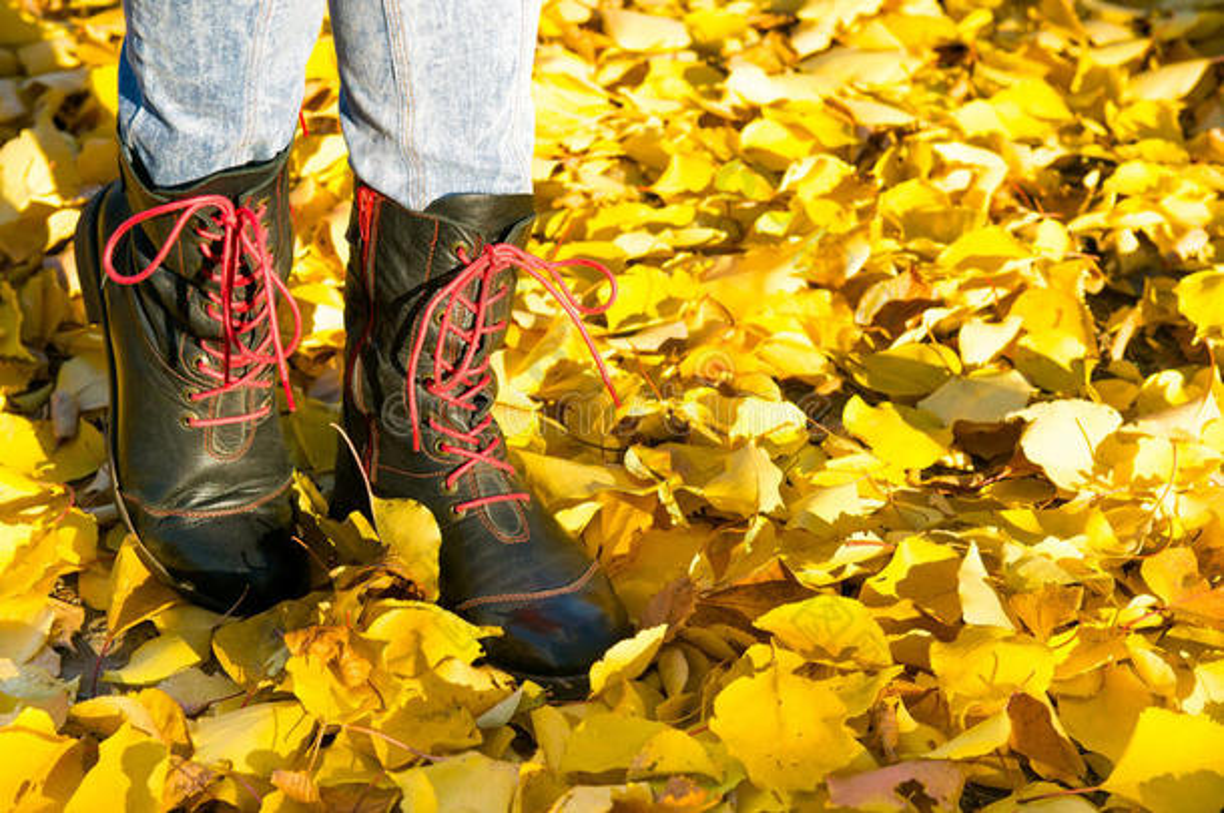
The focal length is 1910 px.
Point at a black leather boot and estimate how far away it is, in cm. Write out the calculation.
Pixel: (456, 432)
Edges: (368, 187), (556, 693)
Apparent span = √((556 - 368)² + (693 - 187)²) = 540 px
True span ≈ 31.3 cm
Distance from the camera = focal length · true span / apparent span = 1910 · 31.3 / 540 = 110.7 cm
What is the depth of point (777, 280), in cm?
135.7
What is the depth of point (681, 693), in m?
1.07
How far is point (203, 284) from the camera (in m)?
1.08
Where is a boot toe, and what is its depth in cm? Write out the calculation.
Pixel: (227, 561)
Edges: (141, 543), (308, 575)
Apparent span = √((308 - 141)² + (575 - 543)²) = 170 px
True span ≈ 10.0 cm
Distance from the camera = focal length · true span / apparent span = 1910 · 10.0 / 170 = 112.4 cm
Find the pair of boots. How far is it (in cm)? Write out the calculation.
Pixel: (394, 402)
Edges: (85, 213), (623, 631)
Apparent span = √((623 - 85)² + (631 - 213)²) = 681 px
True span ≈ 39.7 cm
Distance from the camera = focal length · true span / apparent span = 1910 · 39.7 / 681 = 111.3 cm
